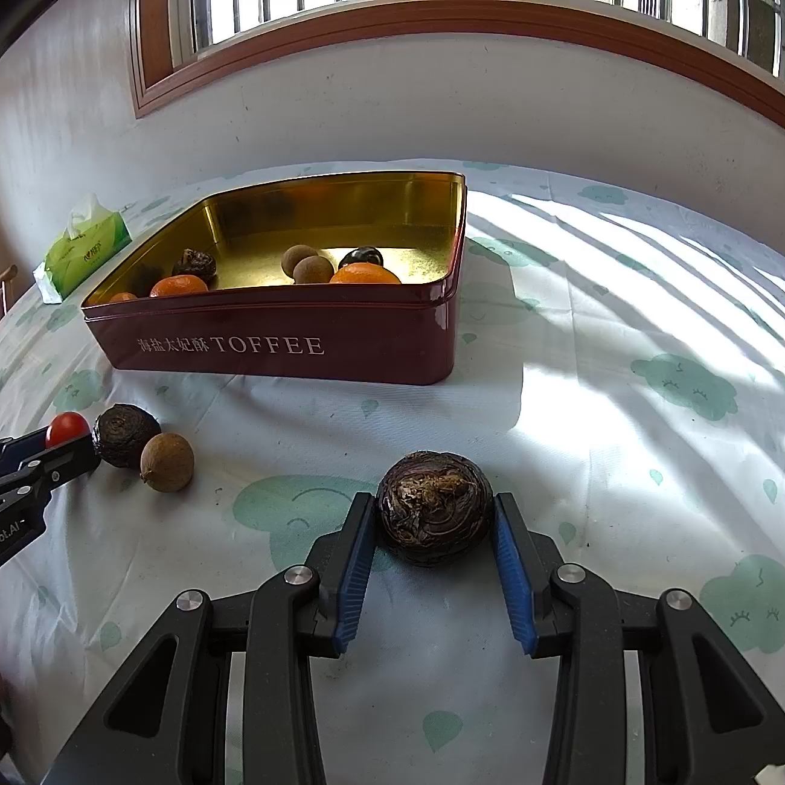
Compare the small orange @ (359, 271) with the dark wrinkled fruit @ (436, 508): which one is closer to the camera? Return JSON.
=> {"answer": "dark wrinkled fruit"}
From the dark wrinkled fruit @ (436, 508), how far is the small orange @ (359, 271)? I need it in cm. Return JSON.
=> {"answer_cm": 12.3}
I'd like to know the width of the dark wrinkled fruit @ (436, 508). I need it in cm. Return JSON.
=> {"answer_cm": 3.5}
